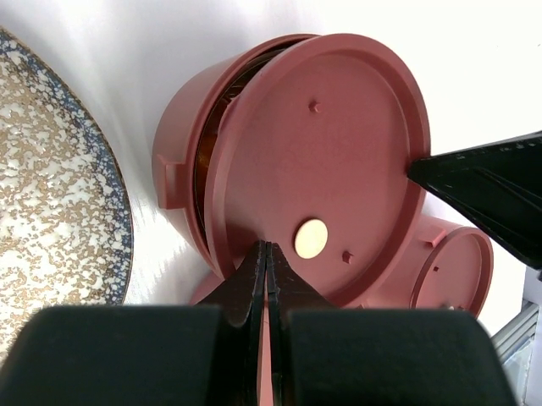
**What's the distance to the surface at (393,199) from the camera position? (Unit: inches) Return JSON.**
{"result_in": 7.9}

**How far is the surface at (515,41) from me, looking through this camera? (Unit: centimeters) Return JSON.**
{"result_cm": 42.3}

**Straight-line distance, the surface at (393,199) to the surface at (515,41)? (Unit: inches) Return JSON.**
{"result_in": 15.4}

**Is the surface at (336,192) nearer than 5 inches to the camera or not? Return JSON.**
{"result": false}

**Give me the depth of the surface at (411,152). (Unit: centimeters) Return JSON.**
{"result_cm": 19.5}

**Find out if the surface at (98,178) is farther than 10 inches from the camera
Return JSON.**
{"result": false}

